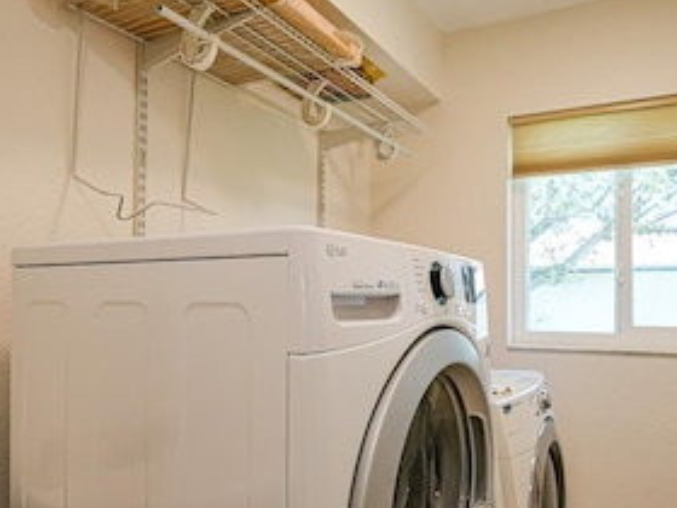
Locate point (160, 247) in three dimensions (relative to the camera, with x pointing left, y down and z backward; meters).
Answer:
(0.25, 0.00, -0.86)

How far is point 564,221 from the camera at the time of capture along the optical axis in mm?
2243

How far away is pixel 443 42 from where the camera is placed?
2.52 meters

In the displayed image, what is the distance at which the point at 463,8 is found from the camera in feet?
7.54

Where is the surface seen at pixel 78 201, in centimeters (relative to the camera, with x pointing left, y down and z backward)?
(63, -12, -147)

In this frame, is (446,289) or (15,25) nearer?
(446,289)

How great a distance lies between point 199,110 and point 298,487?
136 cm

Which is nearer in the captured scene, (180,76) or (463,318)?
(463,318)

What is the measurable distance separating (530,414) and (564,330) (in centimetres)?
87

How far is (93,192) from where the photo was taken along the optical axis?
4.92 ft

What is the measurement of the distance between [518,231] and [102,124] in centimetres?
167

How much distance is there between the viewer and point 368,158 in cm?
266

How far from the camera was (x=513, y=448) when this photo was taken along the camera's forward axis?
1.33 m

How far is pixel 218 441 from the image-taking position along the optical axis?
768 mm

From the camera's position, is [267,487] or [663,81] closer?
[267,487]

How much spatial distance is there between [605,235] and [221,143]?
157 centimetres

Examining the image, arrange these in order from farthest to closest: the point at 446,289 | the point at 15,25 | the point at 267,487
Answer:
the point at 15,25, the point at 446,289, the point at 267,487

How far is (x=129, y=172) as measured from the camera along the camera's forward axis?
1589 millimetres

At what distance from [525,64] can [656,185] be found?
0.77 metres

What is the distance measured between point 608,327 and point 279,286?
72.4 inches

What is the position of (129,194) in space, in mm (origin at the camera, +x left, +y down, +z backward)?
(548, -151, -1590)

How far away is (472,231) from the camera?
2.36 m

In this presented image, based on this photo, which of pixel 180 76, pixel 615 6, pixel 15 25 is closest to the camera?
pixel 15 25
